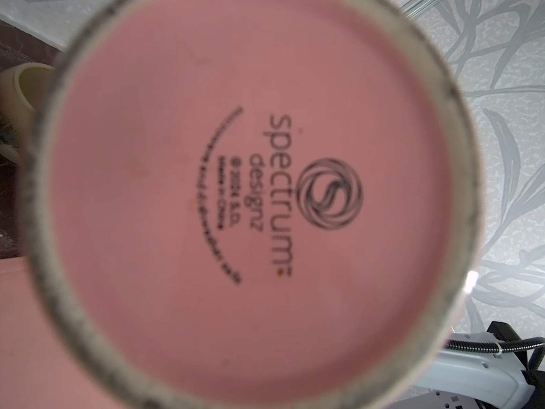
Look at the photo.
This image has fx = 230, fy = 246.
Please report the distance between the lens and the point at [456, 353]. 279 mm
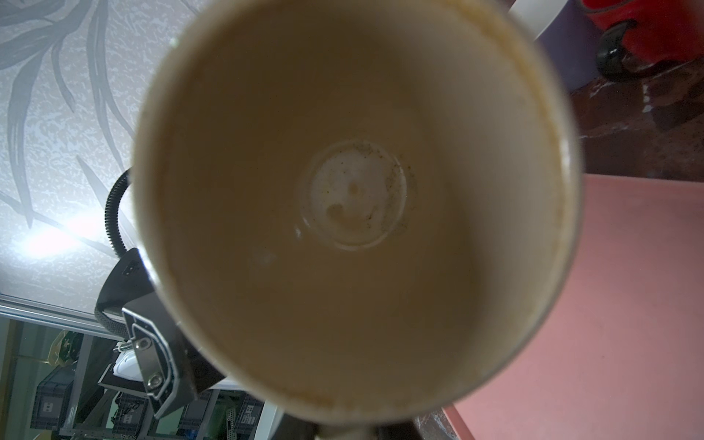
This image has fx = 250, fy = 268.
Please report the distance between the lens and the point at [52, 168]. 561 mm
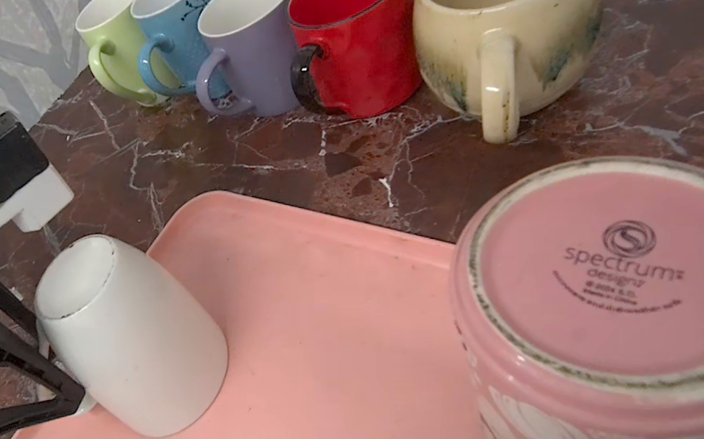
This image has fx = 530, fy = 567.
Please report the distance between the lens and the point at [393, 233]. 339 mm
